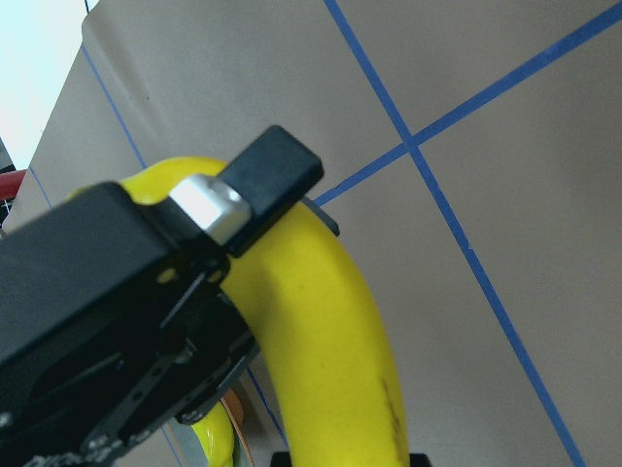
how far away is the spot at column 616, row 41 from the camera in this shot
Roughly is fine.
Approximately 0.28 metres
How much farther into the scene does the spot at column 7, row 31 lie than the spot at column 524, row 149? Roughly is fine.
Approximately 0.73 metres
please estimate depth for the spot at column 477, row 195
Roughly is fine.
Approximately 0.37 metres
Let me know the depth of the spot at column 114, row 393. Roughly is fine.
Approximately 0.12 metres
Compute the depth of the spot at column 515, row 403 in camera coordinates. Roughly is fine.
Approximately 0.41 metres
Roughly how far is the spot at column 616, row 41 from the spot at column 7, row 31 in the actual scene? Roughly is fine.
Approximately 1.26 metres
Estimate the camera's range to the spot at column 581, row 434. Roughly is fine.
Approximately 0.38 metres
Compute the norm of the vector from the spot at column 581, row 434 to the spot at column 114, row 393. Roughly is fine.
Approximately 0.40 metres
